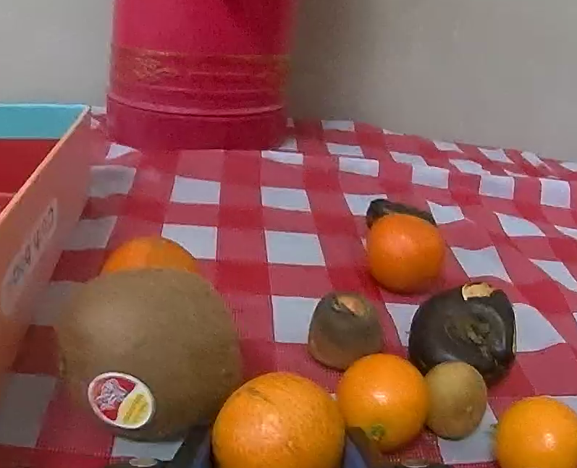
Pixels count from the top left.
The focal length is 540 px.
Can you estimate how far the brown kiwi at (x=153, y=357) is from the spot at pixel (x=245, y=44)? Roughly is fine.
About 277 millimeters.
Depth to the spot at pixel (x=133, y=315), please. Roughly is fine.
About 153 millimeters.
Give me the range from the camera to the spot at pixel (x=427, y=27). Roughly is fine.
About 510 millimeters.
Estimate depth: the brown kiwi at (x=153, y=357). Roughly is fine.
About 148 millimeters.
